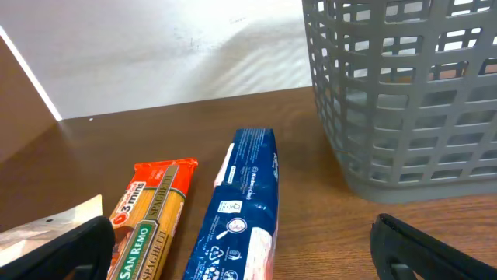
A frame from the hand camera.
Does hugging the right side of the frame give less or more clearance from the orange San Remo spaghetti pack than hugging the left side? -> More
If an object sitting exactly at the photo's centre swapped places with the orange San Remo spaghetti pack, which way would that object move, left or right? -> Left
